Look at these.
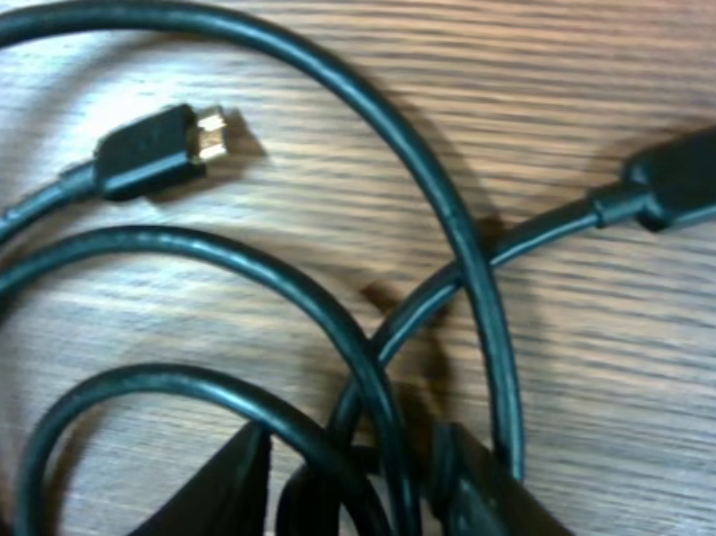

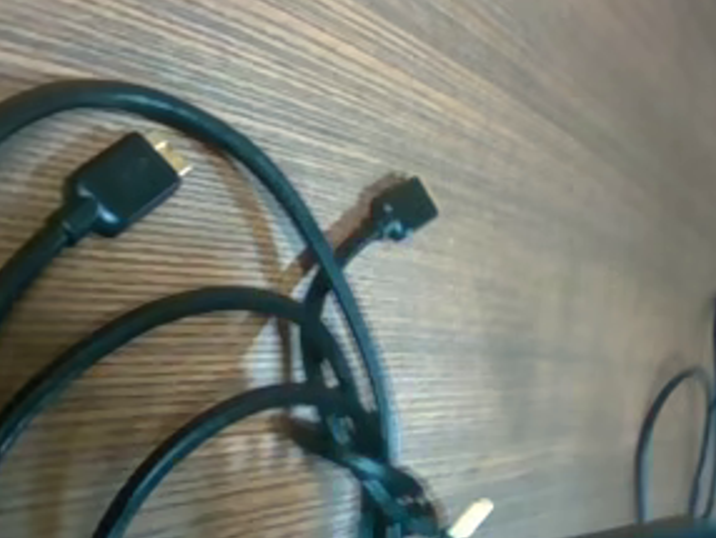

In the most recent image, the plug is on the left.
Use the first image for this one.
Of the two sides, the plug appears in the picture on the left.
